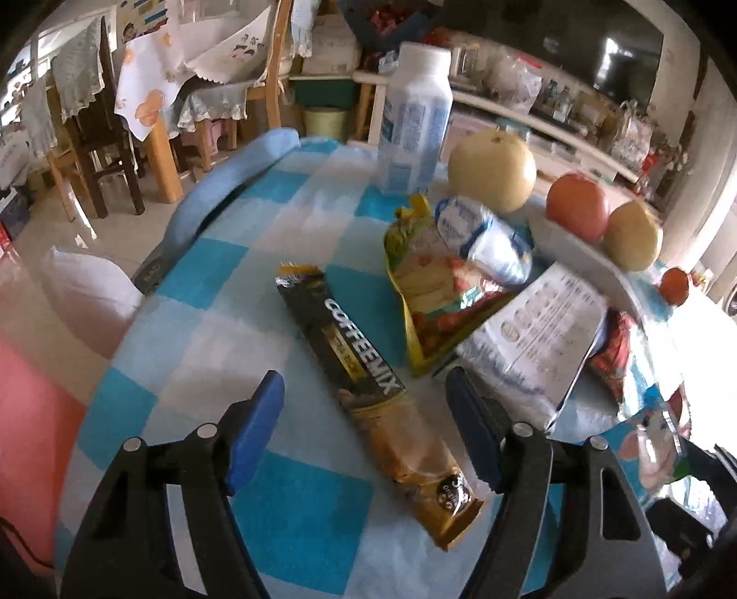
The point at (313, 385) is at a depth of 12.5 centimetres.
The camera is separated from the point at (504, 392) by 10.0 centimetres.
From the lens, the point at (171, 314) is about 13.9 centimetres away.
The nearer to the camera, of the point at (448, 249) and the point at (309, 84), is the point at (448, 249).
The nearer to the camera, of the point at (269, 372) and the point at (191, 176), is the point at (269, 372).
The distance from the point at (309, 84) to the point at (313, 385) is 135.4 centimetres.
